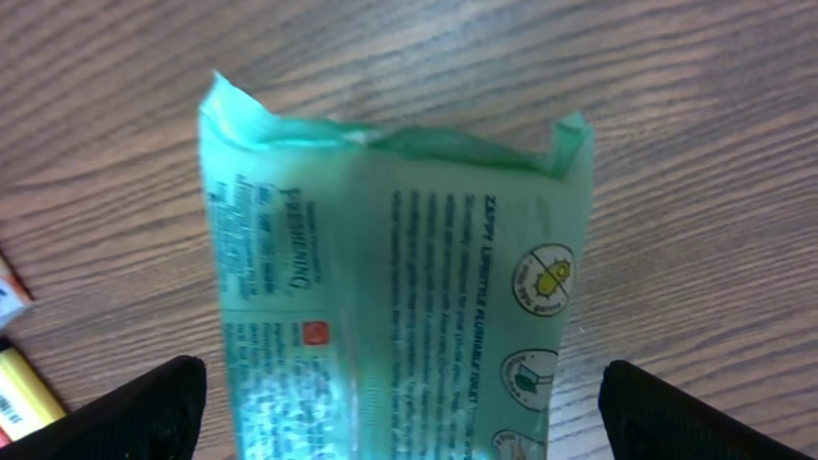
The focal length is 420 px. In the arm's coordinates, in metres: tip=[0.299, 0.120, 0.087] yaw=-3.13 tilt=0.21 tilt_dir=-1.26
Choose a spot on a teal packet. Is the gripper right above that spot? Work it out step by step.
Teal packet: pixel (399, 231)
Spot straight below the gripper: (404, 380)
Offset right in the image ≈ 0.000 m
Offset up in the image ≈ 0.038 m
Image right, in the arm's axes = (cos(yaw), sin(yaw)) = (cos(-3.13), sin(-3.13)) = (-1.000, -0.012)
Image up, in the arm's axes = (-sin(yaw), cos(yaw)) = (0.012, -1.000)
Move = offset right × image right + offset up × image up = 0.000 × (-1.000, -0.012) + 0.038 × (0.012, -1.000) = (0.000, -0.038) m
Target = tip + move = (0.299, 0.120) + (0.000, -0.038) = (0.299, 0.082) m
Distance to move = √(0.000² + (-0.038)²) = 0.038 m
Lined up (within 0.02 m)? 0.038 ≥ 0.02, so no
